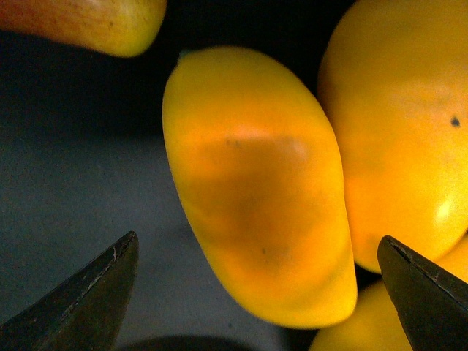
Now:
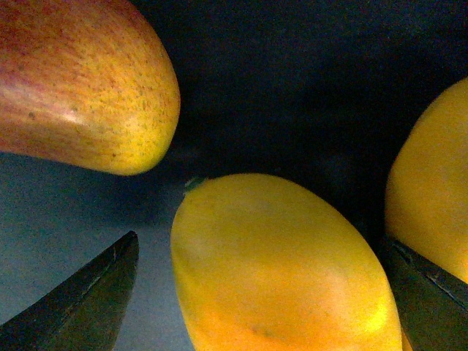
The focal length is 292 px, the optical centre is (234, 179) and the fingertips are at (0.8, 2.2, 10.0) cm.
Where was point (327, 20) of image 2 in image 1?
out of view
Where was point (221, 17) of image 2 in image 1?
out of view
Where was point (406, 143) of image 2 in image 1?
[334, 33]
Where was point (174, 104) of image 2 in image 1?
out of view
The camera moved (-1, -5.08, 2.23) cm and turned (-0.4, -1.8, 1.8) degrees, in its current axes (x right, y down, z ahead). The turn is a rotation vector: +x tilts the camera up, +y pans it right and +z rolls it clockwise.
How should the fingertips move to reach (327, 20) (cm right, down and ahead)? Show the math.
In image 1: out of view, so can't triangulate
Depth: about 11.3 cm
Right of the camera = (x - centre x) * depth / focal length = (327 - 234) * 11.3 / 292 = 3.6 cm
Down from the camera = (y - centre y) * depth / focal length = (20 - 179) * 11.3 / 292 = -6.2 cm
Offset = (right, down, depth) - fingertips = (3.6, -6.2, 11.3) - (0.8, 2.2, 10.0) = (2.8, -8.4, 1.3) cm
Between the fingers? no
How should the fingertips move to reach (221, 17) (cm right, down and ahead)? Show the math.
In image 1: out of view, so can't triangulate
Depth: about 11.3 cm
Right of the camera = (x - centre x) * depth / focal length = (221 - 234) * 11.3 / 292 = -0.5 cm
Down from the camera = (y - centre y) * depth / focal length = (17 - 179) * 11.3 / 292 = -6.3 cm
Offset = (right, down, depth) - fingertips = (-0.5, -6.3, 11.3) - (0.8, 2.2, 10.0) = (-1.3, -8.5, 1.3) cm
Between the fingers? no
